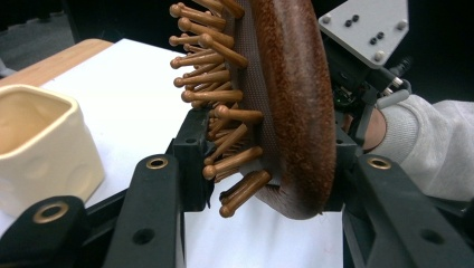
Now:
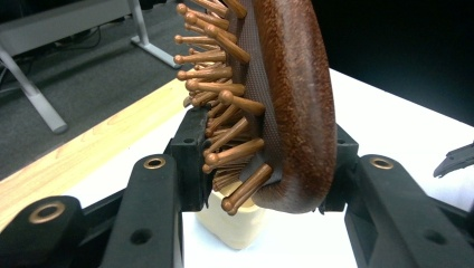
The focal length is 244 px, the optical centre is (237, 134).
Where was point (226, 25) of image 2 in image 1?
moved
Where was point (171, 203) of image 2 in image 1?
on the gripper
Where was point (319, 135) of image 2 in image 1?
moved
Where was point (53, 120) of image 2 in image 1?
out of view
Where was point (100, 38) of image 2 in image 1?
out of view
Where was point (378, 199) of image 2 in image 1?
on the gripper
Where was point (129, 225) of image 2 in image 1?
on the gripper
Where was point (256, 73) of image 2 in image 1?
moved
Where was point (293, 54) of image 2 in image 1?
moved
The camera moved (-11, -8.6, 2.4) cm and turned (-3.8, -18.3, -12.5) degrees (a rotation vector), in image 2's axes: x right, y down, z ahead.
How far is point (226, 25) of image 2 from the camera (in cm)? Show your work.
In image 1: it moved, so can't triangulate
Estimated depth: about 10.1 cm
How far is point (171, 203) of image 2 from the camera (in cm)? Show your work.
In image 1: it moves with the camera, so can't triangulate
Estimated depth: about 5.8 cm
